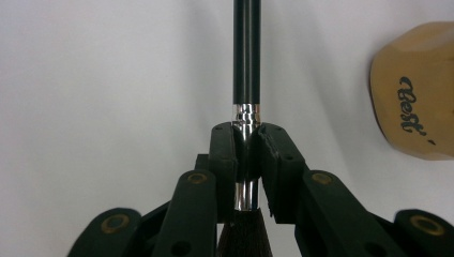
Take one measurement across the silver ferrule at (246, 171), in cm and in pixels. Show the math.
Real span ~ 4.1 cm
Edge pixels: (246, 104), (246, 210)
Span in pixels = 210 - 104 = 106 px
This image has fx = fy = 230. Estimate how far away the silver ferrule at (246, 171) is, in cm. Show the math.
Distance from the camera = focal length * real span / span in pixels = 230 * 4.1 / 106 = 8.9 cm
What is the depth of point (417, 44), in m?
0.125
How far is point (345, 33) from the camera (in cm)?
15.6
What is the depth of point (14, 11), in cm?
13.5
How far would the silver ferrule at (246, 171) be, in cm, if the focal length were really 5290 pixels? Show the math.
Distance from the camera = focal length * real span / span in pixels = 5290 * 4.1 / 106 = 204.6 cm
